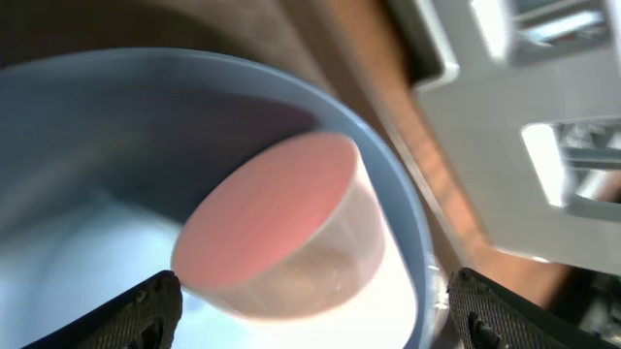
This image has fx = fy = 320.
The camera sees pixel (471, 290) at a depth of 8.4 centimetres.
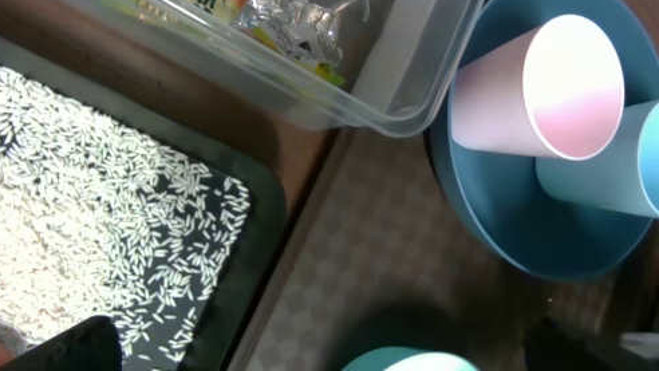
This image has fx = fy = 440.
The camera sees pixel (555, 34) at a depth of 23.5 centimetres.
